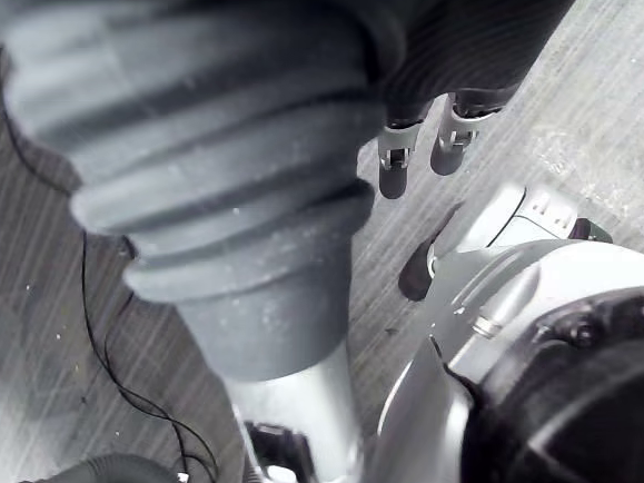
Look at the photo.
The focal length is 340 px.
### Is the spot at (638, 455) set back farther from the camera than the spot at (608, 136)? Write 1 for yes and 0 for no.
0

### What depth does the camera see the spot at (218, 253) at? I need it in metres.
0.050 m.

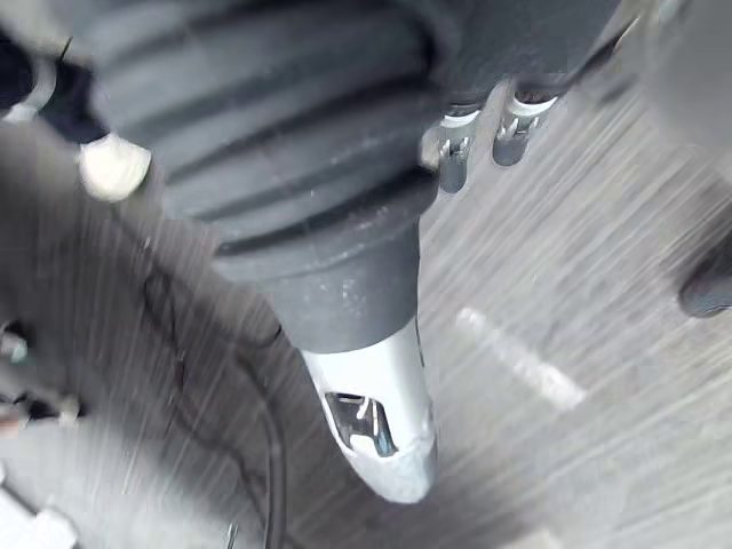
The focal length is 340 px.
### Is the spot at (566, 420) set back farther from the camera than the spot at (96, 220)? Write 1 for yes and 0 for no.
0

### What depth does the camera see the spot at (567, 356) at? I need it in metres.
0.636 m.

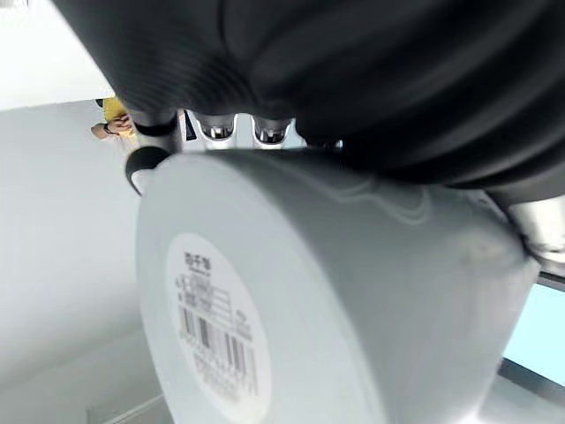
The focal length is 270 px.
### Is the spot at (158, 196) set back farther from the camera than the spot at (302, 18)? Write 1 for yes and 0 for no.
1

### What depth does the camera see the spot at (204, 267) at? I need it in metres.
0.067 m.

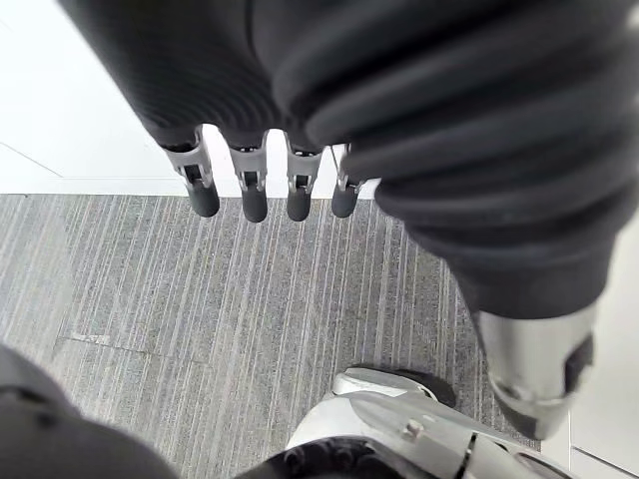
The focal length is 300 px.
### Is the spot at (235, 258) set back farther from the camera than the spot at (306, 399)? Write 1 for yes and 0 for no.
1

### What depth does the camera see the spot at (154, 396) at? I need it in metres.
0.655 m.

